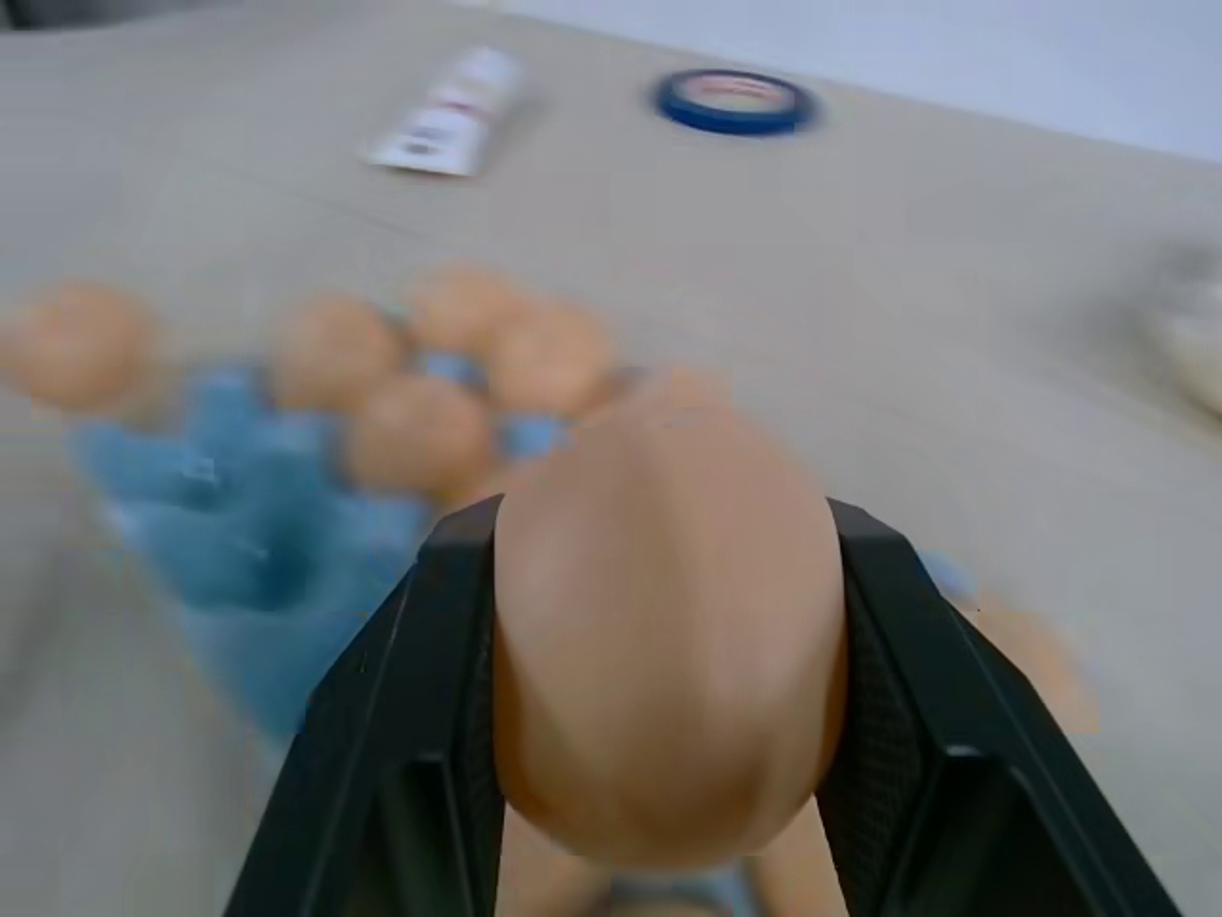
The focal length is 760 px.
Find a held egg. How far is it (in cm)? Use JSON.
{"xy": [669, 631], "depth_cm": 6.4}
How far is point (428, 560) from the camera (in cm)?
7.4
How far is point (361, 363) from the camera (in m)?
0.233
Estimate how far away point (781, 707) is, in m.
0.064
